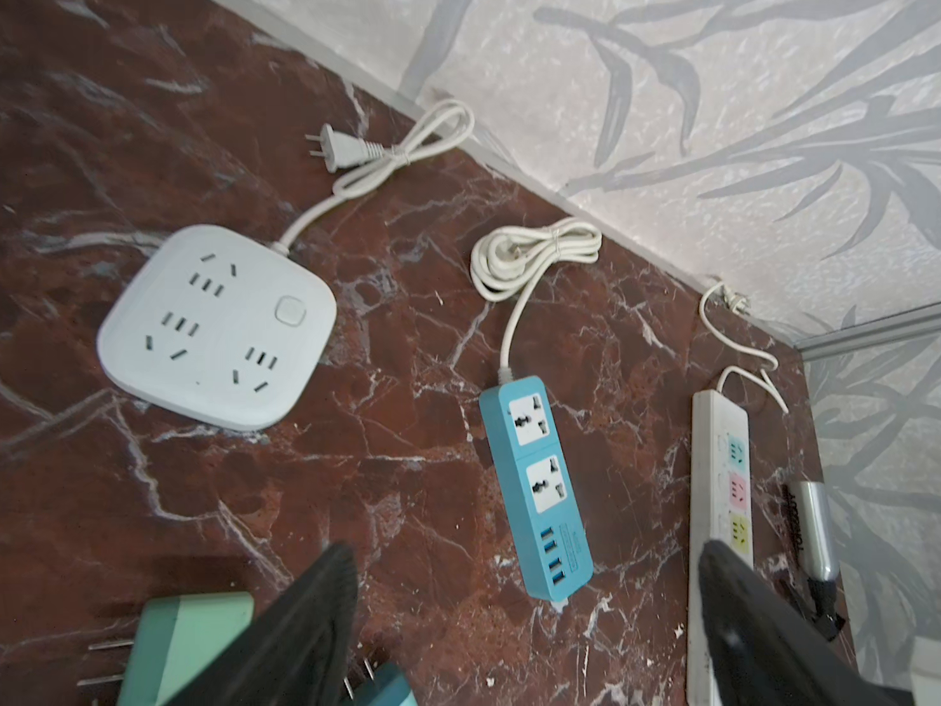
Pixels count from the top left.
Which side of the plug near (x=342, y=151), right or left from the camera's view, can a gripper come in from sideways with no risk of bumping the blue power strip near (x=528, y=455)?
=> left
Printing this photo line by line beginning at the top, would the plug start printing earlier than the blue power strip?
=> yes
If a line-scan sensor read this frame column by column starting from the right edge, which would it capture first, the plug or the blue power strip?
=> the blue power strip
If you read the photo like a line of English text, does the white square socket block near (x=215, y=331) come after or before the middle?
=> before
